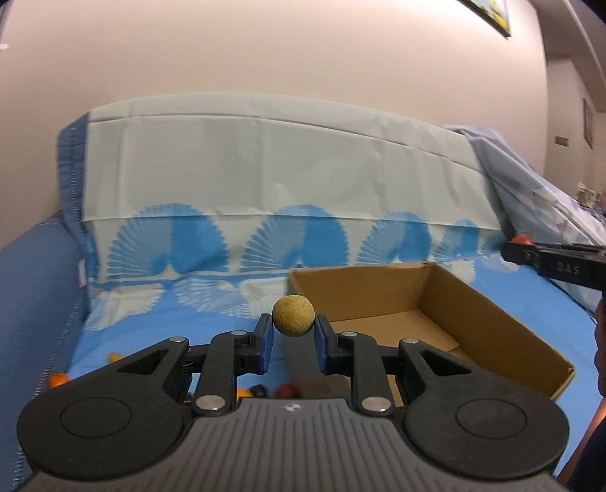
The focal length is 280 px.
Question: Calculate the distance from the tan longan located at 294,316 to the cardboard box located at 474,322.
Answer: 40.3 cm

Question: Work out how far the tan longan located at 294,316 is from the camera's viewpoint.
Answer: 14.7 cm

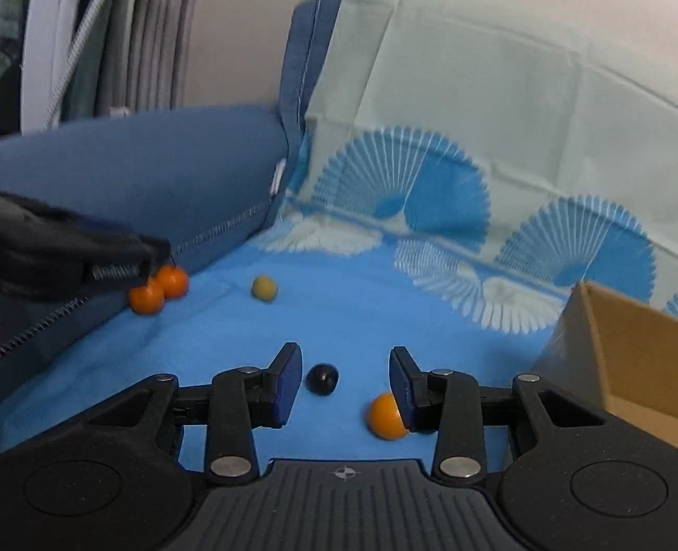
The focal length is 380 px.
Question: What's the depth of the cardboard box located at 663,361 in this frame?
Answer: 28.5 cm

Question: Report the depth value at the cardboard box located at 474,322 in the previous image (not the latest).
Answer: 39.9 cm

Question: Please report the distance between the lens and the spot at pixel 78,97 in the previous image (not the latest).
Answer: 51.6 cm

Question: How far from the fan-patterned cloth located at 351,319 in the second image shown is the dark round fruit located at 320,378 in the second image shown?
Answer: 11.5 cm

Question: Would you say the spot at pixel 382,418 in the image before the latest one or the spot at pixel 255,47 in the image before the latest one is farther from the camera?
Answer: The spot at pixel 255,47 in the image before the latest one

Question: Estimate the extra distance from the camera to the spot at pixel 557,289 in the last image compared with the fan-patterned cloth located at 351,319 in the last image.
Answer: 10.5 cm

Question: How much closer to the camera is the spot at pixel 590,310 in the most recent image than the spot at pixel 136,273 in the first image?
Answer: 28.2 cm

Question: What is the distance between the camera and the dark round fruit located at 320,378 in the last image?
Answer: 32.4 cm

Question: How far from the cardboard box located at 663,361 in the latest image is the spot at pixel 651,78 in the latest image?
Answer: 43.9 cm

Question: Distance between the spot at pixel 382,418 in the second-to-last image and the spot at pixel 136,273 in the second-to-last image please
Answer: 60.5 cm

